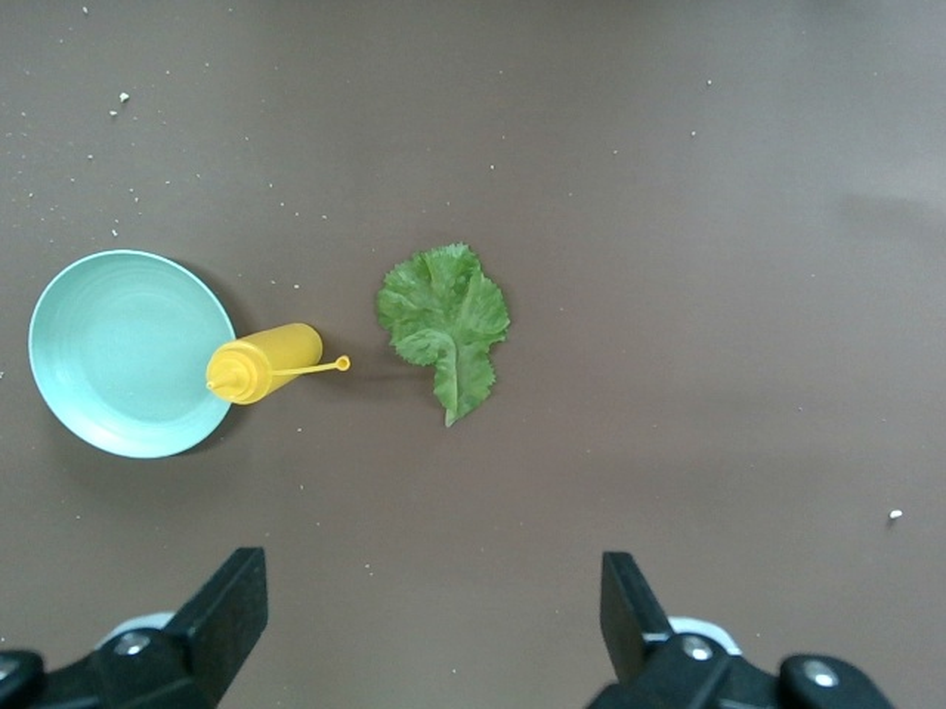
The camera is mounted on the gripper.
**After turning the image 90 degrees counterclockwise, is the yellow squeeze bottle at 247,368 below or above the leaf?**
Below

**If I rotate the picture 270 degrees clockwise, is the gripper below or above the yellow squeeze bottle at 247,368?**
Above

